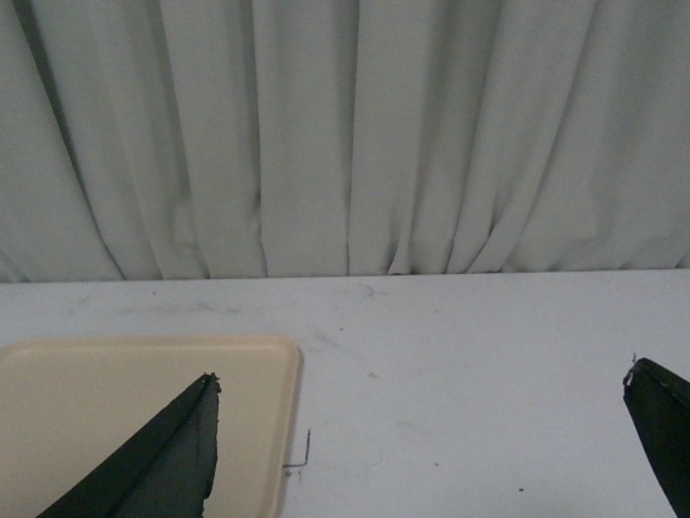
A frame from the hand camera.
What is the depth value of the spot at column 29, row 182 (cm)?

54.4 centimetres.

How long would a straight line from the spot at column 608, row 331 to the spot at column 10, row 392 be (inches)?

23.4 inches.

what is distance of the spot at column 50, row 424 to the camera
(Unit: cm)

43.0 centimetres.

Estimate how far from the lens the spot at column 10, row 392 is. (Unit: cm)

46.3 centimetres.

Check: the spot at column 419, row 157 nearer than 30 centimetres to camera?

No.

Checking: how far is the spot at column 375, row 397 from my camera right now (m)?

0.451 metres.

